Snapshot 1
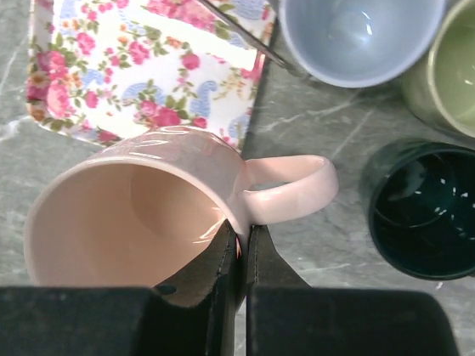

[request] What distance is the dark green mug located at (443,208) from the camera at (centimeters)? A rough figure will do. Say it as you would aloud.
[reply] twenty-six centimetres
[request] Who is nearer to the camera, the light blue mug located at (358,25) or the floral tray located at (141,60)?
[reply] the light blue mug
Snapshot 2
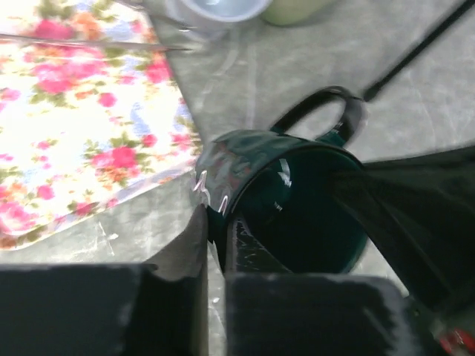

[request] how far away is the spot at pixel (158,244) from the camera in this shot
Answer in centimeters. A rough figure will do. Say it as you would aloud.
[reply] thirty-two centimetres
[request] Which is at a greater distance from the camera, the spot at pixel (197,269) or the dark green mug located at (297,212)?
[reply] the dark green mug located at (297,212)
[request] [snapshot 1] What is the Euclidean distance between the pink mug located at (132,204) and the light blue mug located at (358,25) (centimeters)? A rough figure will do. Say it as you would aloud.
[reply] twenty-one centimetres
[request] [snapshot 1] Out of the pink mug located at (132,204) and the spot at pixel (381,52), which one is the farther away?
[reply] the spot at pixel (381,52)
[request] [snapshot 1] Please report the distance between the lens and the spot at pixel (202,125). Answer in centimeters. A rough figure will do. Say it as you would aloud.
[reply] thirty-one centimetres
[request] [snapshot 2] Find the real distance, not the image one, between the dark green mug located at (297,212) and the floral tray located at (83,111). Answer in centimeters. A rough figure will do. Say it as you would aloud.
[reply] twenty-two centimetres
